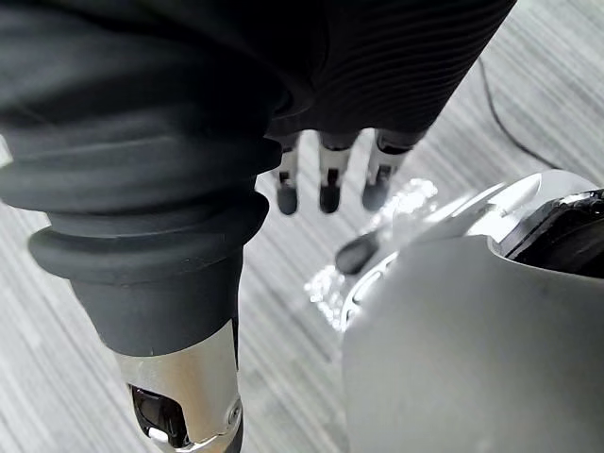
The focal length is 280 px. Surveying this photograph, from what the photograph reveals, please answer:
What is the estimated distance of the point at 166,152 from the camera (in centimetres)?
4.9

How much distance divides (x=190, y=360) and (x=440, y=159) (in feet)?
1.973

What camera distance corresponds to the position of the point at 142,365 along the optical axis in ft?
0.248

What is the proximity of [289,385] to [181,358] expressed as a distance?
1.787 ft

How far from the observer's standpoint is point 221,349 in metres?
0.083

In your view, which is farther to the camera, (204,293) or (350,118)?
(350,118)

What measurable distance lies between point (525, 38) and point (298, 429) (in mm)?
886

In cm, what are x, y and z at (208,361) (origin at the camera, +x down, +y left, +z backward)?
(3.5, 2.5, -8.2)

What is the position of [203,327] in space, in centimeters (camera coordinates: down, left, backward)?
(2.3, 2.4, -7.4)

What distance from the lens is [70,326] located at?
2.082 feet

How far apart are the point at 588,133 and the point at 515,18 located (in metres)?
0.269

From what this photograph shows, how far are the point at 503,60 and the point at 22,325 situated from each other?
1.184 meters

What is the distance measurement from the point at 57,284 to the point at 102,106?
79.4cm

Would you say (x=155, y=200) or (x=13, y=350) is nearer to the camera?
(x=155, y=200)

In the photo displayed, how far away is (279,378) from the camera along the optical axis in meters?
0.561

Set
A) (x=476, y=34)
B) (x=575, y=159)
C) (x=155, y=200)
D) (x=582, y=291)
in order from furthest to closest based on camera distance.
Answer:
(x=575, y=159), (x=582, y=291), (x=476, y=34), (x=155, y=200)

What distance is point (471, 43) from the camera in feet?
0.251

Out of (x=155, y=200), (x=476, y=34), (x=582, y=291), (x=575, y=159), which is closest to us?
(x=155, y=200)

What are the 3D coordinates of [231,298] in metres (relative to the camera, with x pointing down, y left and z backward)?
(0.017, 0.018, -0.081)

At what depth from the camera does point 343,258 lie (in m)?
0.564

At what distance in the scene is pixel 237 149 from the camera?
0.183 feet

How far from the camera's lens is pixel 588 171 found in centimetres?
52.0

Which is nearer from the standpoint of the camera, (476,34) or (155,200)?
(155,200)
